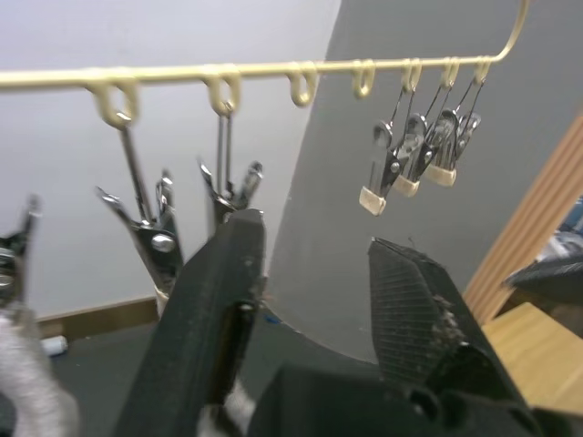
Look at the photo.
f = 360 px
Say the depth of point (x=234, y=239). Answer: 3.2 in
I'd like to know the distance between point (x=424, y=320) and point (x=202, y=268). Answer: 1.8 in
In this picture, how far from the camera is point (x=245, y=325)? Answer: 2.6 in
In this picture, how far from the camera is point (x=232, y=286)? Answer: 2.7 in
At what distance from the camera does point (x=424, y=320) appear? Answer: 2.8 in
